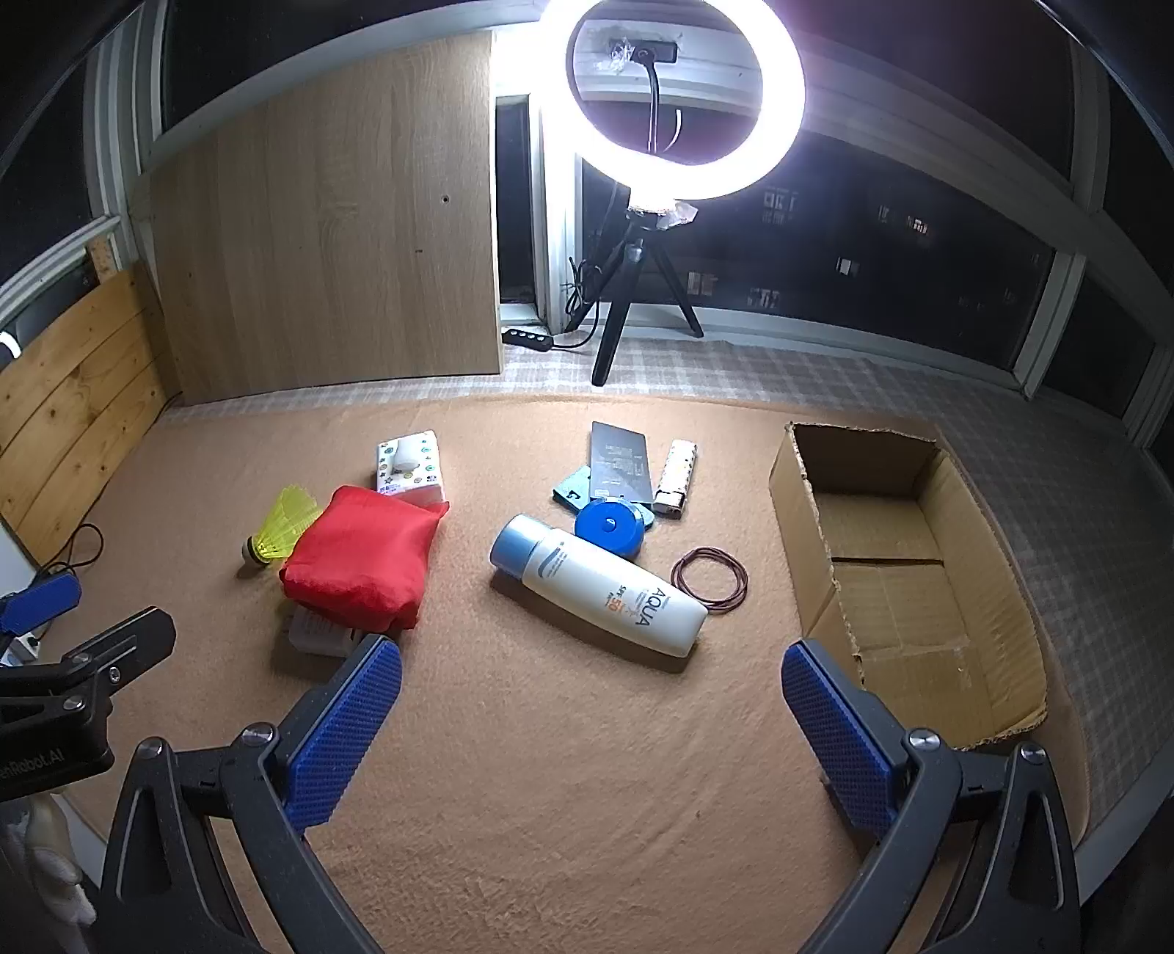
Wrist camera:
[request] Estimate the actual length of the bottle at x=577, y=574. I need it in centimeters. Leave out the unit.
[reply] 14.2
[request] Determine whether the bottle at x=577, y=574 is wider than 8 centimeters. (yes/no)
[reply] No.
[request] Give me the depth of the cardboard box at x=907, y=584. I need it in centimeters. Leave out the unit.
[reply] 29.3
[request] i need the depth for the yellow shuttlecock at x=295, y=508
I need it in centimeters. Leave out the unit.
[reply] 31.6
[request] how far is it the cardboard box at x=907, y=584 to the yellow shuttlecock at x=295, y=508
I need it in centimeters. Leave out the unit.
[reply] 49.8
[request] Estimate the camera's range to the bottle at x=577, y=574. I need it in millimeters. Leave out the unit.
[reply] 279
